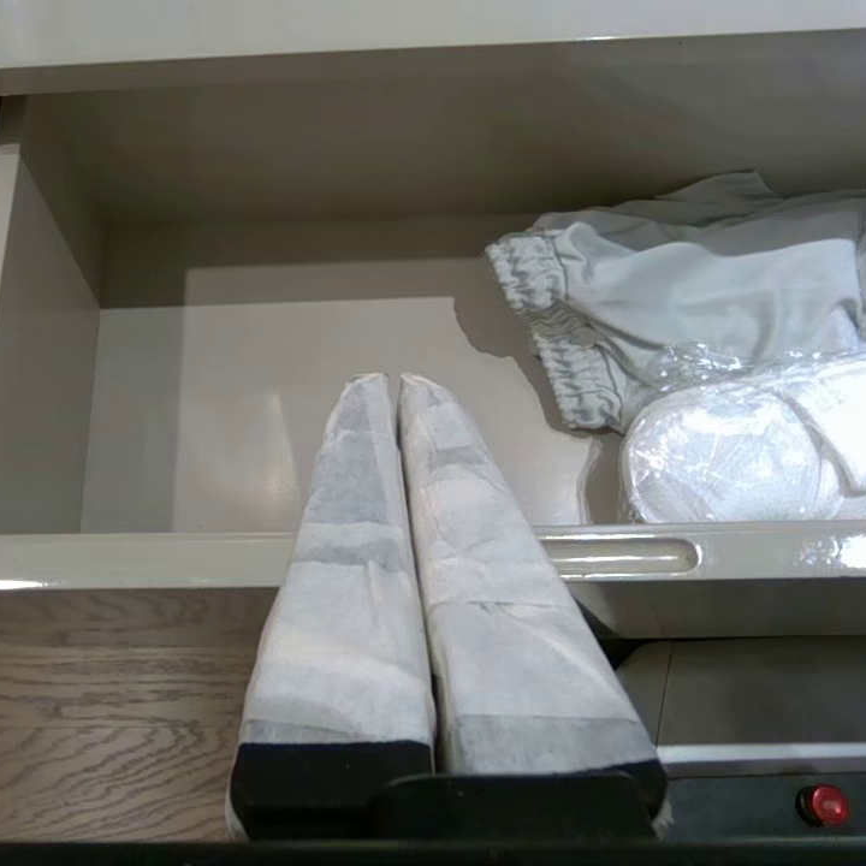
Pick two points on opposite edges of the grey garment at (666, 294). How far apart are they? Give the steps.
Real size ≈ 22.6 cm
Edge pixels: (535, 340), (860, 228)
Size in the image = √((860 − 535)² + (340 − 228)²) = 344 px
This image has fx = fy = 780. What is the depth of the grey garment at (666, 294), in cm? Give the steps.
Depth = focal length × real size / size in the image = 780 × 22.6 / 344 = 51.2 cm
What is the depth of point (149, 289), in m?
0.577
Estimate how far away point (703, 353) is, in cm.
50.3
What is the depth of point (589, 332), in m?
0.505
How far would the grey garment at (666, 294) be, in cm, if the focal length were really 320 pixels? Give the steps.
Depth = focal length × real size / size in the image = 320 × 22.6 / 344 = 21.0 cm
